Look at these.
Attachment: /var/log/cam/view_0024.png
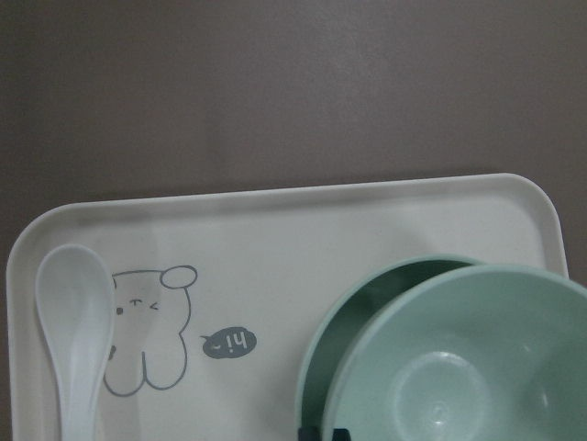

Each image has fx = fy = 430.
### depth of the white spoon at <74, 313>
about 21 centimeters

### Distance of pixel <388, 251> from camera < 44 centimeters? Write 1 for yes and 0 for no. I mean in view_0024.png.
1

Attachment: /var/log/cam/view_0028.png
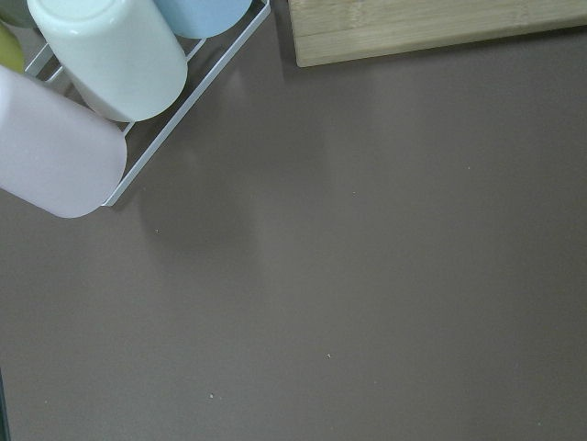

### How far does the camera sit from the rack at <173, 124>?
about 38 centimeters

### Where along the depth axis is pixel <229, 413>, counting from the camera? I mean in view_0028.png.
about 38 centimeters

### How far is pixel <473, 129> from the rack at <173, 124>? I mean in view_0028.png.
about 26 centimeters

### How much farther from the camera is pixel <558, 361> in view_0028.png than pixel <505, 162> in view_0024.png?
9 centimeters

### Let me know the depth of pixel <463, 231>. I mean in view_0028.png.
about 37 centimeters

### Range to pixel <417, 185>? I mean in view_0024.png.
about 25 centimeters

